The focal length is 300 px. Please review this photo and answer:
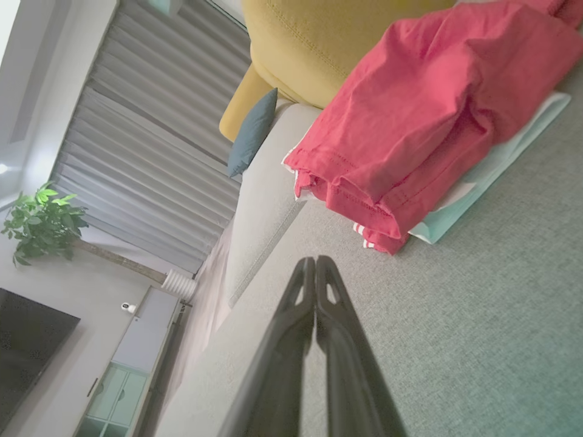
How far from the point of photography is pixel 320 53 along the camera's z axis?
1.709 ft

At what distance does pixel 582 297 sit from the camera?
0.110 metres

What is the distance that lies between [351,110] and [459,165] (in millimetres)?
87

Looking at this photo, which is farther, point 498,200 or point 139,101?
point 139,101

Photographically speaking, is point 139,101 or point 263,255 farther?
point 139,101

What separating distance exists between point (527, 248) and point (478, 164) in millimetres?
59

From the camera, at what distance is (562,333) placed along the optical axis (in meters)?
0.110

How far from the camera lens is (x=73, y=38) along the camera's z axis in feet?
10.776

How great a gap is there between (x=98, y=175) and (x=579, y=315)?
14.804ft

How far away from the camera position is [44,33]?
9.690 ft

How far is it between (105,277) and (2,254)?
0.907m

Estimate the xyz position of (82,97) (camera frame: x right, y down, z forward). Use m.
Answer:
(-2.315, -1.343, 3.535)

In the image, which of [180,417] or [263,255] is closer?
[180,417]

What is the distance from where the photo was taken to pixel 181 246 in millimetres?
4292

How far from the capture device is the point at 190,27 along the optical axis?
339.1 cm

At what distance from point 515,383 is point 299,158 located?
19.9 cm

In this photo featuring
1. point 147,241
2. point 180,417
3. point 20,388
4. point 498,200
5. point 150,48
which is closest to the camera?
point 498,200

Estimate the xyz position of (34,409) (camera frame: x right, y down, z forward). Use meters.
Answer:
(-1.803, 1.332, 2.025)

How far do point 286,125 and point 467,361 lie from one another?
1172mm

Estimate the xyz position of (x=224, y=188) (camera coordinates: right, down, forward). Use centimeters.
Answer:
(-87.6, -38.9, 405.6)

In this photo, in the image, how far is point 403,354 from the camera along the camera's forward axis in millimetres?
165

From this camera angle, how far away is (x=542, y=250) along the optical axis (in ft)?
0.430

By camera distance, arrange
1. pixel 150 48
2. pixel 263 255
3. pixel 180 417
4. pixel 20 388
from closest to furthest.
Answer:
pixel 180 417 < pixel 263 255 < pixel 20 388 < pixel 150 48
